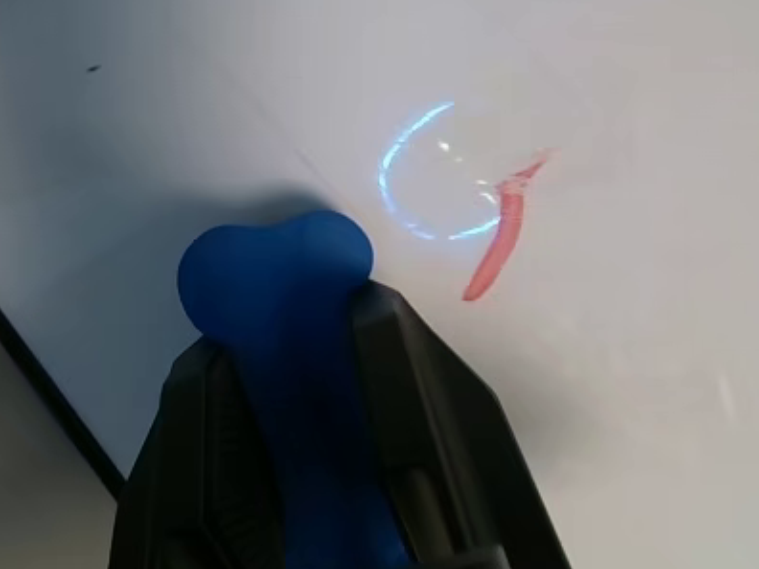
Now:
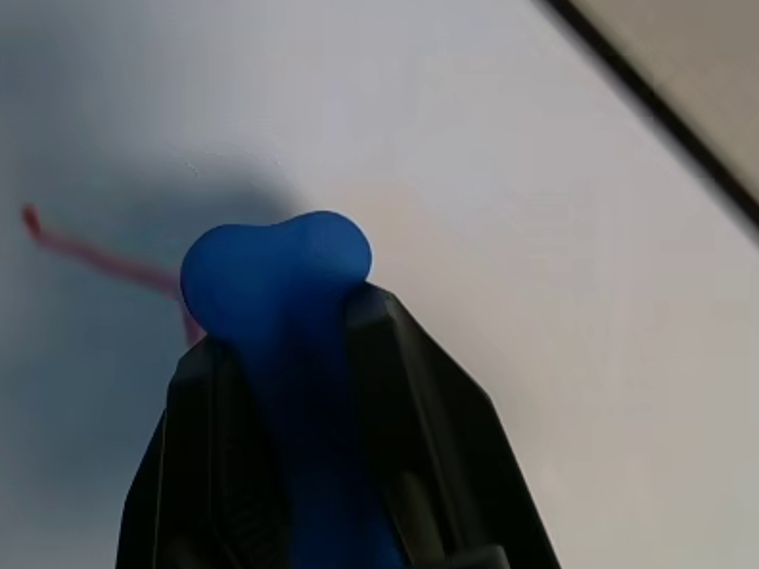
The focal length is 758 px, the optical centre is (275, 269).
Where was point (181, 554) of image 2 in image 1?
on the gripper
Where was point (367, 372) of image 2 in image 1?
on the gripper
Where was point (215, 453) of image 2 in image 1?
on the gripper
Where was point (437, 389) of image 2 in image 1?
on the gripper
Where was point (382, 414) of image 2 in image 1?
on the gripper
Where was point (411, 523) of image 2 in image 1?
on the gripper
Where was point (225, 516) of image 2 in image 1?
on the gripper
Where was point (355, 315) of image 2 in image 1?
on the gripper
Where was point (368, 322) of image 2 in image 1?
on the gripper
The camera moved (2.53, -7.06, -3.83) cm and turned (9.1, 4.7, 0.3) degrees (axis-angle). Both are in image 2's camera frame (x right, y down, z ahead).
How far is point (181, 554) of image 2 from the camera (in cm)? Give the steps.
Same point in image 1: it moves with the camera, so can't triangulate
Depth by eye ≈ 8.5 cm
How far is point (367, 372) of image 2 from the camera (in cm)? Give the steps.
Same point in image 1: it moves with the camera, so can't triangulate
Depth by eye ≈ 10.2 cm
